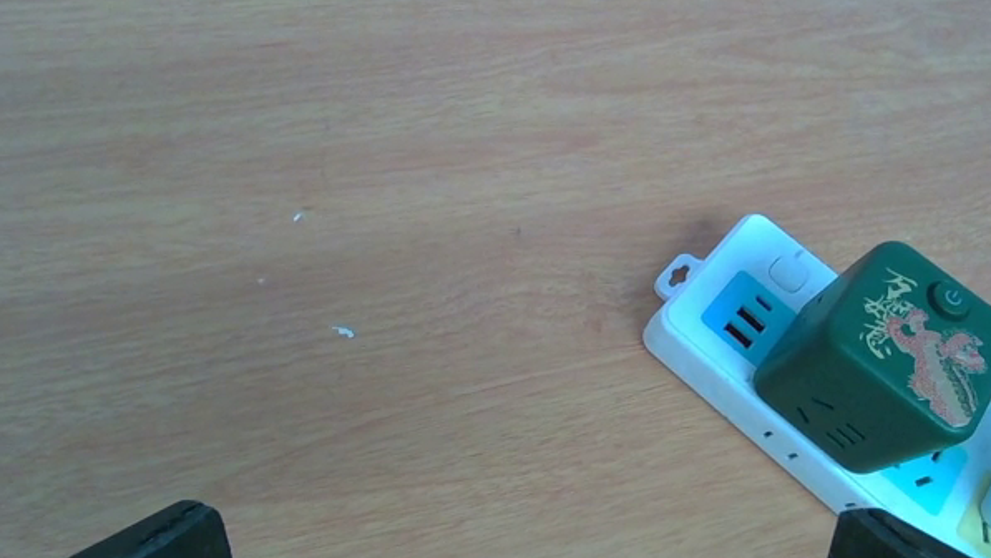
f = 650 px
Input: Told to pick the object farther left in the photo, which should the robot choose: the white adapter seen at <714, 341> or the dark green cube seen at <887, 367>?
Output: the white adapter
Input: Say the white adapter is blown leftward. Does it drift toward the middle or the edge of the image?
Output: the middle
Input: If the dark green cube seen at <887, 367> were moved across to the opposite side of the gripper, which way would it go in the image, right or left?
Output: left
